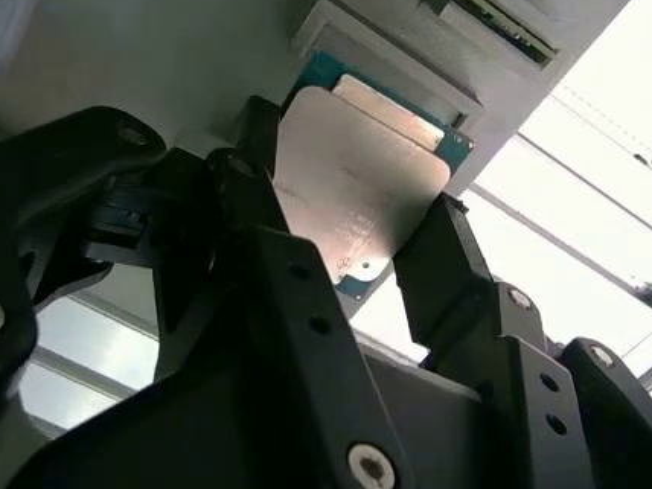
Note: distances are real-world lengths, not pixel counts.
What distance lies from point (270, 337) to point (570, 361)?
0.063 m

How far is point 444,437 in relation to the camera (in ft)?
0.269

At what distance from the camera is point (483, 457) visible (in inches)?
3.26

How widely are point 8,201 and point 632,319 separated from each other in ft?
0.752

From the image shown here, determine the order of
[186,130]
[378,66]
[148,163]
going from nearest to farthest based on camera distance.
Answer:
[148,163]
[378,66]
[186,130]

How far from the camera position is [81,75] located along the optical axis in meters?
0.177

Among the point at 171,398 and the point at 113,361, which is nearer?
the point at 171,398

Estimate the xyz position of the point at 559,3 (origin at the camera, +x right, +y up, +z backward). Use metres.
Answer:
(0.066, 0.068, -0.166)

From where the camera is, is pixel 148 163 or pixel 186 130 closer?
pixel 148 163

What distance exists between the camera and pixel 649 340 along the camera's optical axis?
243mm

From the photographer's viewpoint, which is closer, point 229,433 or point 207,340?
point 229,433

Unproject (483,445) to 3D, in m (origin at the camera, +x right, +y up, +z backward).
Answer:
(0.022, -0.028, -0.085)

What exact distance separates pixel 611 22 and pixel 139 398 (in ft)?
0.568

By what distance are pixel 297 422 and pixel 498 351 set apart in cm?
4.8

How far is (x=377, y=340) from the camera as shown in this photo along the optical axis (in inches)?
9.51

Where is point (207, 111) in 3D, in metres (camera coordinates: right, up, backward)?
(-0.037, 0.041, -0.183)

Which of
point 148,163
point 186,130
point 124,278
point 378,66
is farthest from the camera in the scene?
point 124,278

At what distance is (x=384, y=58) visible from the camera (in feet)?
0.535

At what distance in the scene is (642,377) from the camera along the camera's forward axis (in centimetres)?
25.3

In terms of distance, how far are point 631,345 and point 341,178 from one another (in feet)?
0.545

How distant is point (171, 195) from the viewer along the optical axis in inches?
4.15

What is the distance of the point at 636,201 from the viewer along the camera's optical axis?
8.29 inches

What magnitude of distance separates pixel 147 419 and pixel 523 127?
0.163m
